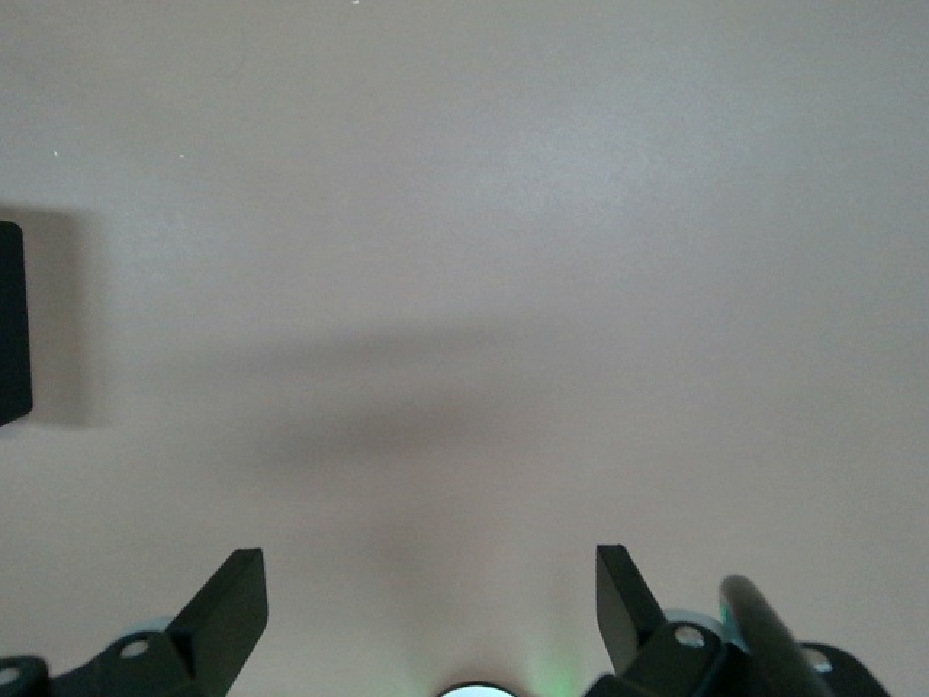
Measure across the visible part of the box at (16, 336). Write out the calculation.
Real size ≈ 22.2 cm
Opposite edges: (16, 224), (16, 418)
Size in the image = 418 - 224 = 194 px
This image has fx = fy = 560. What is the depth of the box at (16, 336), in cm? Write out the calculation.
Distance from the camera = focal length * real size / size in the image = 560 * 22.2 / 194 = 64.1 cm
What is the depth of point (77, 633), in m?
0.728
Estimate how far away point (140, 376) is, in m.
0.652
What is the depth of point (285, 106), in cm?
58.2
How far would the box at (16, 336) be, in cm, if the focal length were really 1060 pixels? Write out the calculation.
Distance from the camera = focal length * real size / size in the image = 1060 * 22.2 / 194 = 121.3 cm
